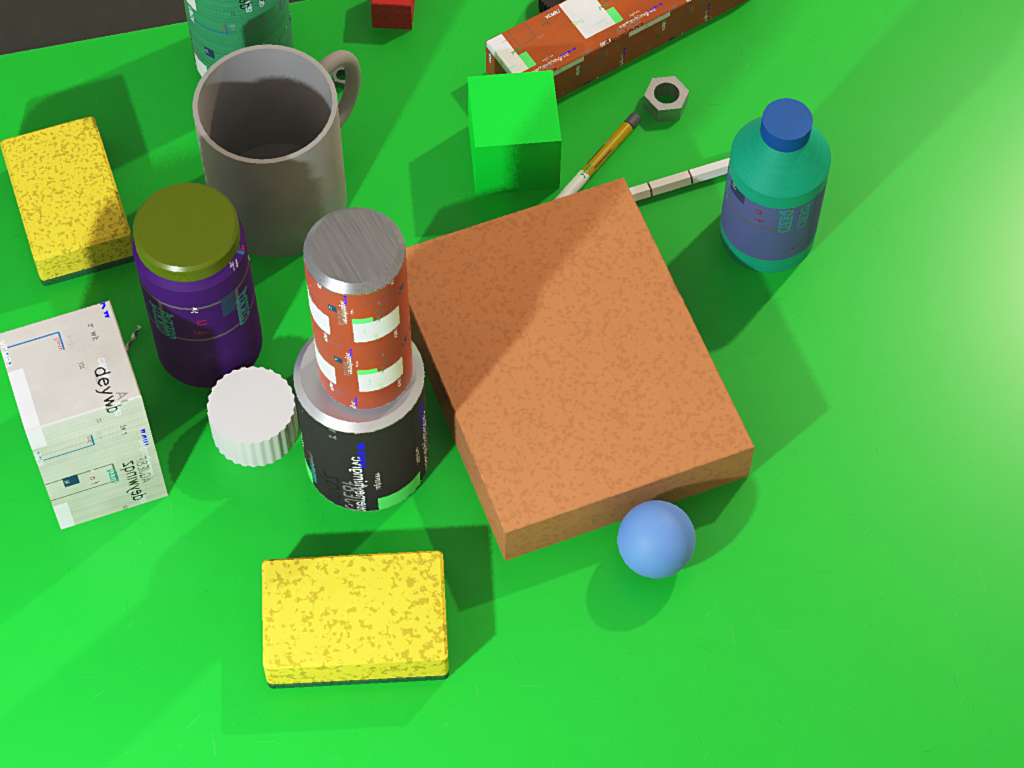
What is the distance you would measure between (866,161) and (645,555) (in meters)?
0.336

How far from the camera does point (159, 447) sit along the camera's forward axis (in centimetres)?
147.8

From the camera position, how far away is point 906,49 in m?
1.624

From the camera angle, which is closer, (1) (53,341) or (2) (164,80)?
(1) (53,341)

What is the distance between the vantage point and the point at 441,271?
149.2cm

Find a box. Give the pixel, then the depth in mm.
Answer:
(83, 414), 1347 mm

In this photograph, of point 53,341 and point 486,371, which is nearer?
point 53,341

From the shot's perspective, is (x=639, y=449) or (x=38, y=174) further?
(x=38, y=174)

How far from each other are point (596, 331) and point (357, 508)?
0.179 meters

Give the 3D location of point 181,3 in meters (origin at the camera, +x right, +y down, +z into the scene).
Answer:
(-0.276, -0.318, 2.044)

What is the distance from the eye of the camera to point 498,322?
1.475 metres

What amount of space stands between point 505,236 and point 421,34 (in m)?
0.196

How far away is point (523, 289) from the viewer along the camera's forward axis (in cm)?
148.6

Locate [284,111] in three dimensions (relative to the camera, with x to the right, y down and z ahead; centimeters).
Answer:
(-14.4, -17.3, 154.8)

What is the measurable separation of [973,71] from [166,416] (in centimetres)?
57.7

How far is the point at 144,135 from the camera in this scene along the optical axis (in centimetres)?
158.7

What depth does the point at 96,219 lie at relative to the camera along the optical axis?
1516 millimetres

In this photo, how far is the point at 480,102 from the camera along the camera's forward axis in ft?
5.038
